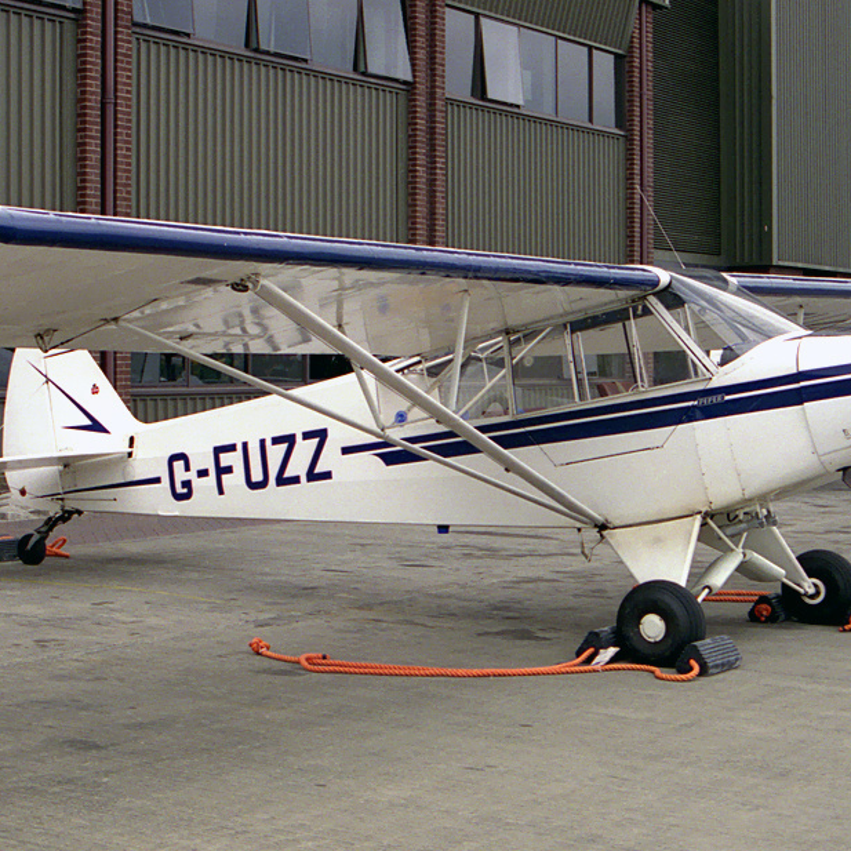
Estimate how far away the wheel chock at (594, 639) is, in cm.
712.9
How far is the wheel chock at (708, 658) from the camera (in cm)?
677.3
